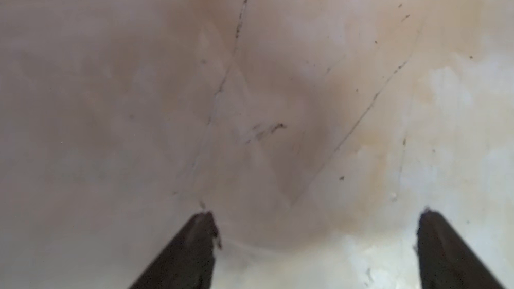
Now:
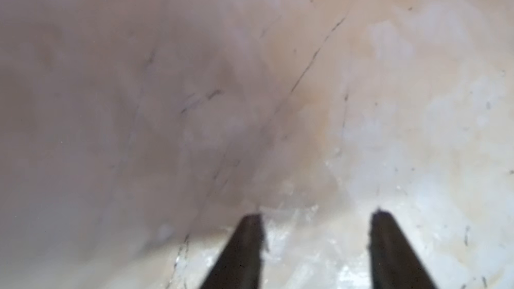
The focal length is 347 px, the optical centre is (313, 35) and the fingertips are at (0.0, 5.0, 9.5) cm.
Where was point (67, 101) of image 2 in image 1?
[138, 122]
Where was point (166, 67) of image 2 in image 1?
[234, 97]
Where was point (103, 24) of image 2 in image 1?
[178, 50]
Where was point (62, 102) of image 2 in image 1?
[133, 123]
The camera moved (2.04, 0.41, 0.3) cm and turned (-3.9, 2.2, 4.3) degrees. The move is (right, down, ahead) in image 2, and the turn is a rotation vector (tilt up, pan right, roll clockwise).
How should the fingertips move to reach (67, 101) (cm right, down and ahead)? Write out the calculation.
In image 1: (138, 122)
Lens distortion: small
Corrected for the turn = (138, 122) rotated by (3.9, -2.2, -4.3) degrees = (130, 112)
Parallax in x = 130 − 67 = 63 px
Pixels from centre = 130 − 313 = -183 px
Depth = (focal length × move right − pixels from centre × move ahead) ÷ parallax = (347 × 2.04 − (-183) × 0.3) ÷ 63 = (707.88 − (-54.9)) ÷ 63 = 762.78 ÷ 63 = 12.1 cm
Right of the camera ≈ -8.6 cm
Down from the camera ≈ 2.1 cm
Offset = (right, down, depth) − fingertips = (-8.6, 2.1, 12.1) − (0.0, 5.0, 9.5) = (-8.6, -2.9, 2.6) cm
Between the fingers? no
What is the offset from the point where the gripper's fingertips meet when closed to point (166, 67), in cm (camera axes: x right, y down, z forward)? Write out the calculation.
In image 1: (234, 97)
Lens distortion: small
Corrected for the turn = (234, 97) rotated by (3.9, -2.2, -4.3) degrees = (225, 80)
Parallax in x = 225 − 166 = 59 px
Pixels from centre = 225 − 313 = -88 px
Depth = (focal length × move right − pixels from centre × move ahead) ÷ parallax = (347 × 2.04 − (-88) × 0.3) ÷ 59 = (707.88 − (-26.4)) ÷ 59 = 734.28 ÷ 59 = 12.4 cm
Right of the camera = (x − centre x) × depth ÷ focal length = (166 − 313) × 12.4 ÷ 347 = -5.3 cm
Down from the camera = (y − centre y) × depth ÷ focal length = (67 − 35) × 12.4 ÷ 347 = 1.1 cm
Offset = (right, down, depth) − fingertips = (-5.3, 1.1, 12.4) − (0.0, 5.0, 9.5) = (-5.3, -3.9, 2.9) cm
Between the fingers? no
